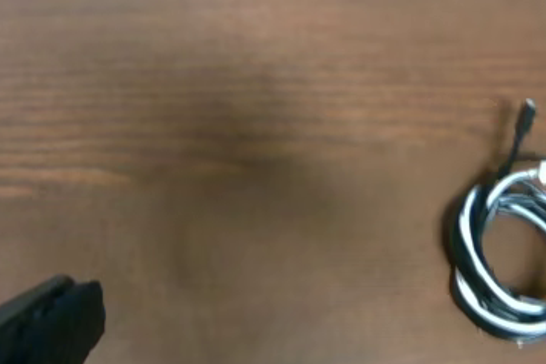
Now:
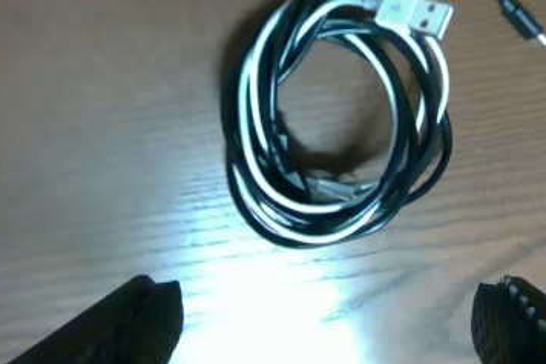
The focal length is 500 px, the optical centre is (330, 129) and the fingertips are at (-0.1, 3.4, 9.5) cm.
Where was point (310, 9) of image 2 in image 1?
[494, 184]
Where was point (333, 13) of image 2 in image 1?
[508, 187]
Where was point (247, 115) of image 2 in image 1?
[470, 242]
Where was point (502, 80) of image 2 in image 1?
out of view
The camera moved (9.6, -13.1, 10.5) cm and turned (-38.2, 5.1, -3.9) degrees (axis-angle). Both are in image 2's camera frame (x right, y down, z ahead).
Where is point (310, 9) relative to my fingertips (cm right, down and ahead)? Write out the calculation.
In image 1: (494, 184)
Lens distortion: small
With the camera's turn undone = (494, 184) rotated by (38.2, -5.1, 3.9) degrees = (474, -167)
Shift in y = -167 - 9 = -176 px
Pixels from centre = -167 - 129 = -296 px
Depth = (focal length × move down - pixels from centre × move ahead) / shift = (500 × (-13.1) - (-296) × 10.5) / (-176) = (-6550 - (-3108)) / (-176) = -3442 / (-176) = 19.6 cm
Right of the camera = (x - centre x) × depth / focal length = (310 - 330) × 19.6 / 500 = -0.8 cm
Down from the camera = (y - centre y) × depth / focal length = (9 - 129) × 19.6 / 500 = -4.7 cm
From the fingertips = (right, down, depth) - fingertips = (-0.8, -4.7, 19.6) - (-0.1, 3.4, 9.5) = (-0.7, -8.1, 10.1) cm
Between the fingers? no
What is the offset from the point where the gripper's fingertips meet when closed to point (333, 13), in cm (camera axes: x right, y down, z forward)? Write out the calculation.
In image 1: (508, 187)
Lens distortion: small
With the camera's turn undone = (508, 187) rotated by (38.2, -5.1, 3.9) degrees = (489, -161)
Shift in y = -161 - 13 = -174 px
Pixels from centre = -161 - 129 = -290 px
Depth = (focal length × move down - pixels from centre × move ahead) / shift = (500 × (-13.1) - (-290) × 10.5) / (-174) = (-6550 - (-3045)) / (-174) = -3505 / (-174) = 20.1 cm
Right of the camera = (x - centre x) × depth / focal length = (333 - 330) × 20.1 / 500 = 0.1 cm
Down from the camera = (y - centre y) × depth / focal length = (13 - 129) × 20.1 / 500 = -4.7 cm
From the fingertips = (right, down, depth) - fingertips = (0.1, -4.7, 20.1) - (-0.1, 3.4, 9.5) = (0.2, -8.1, 10.6) cm
Between the fingers? no
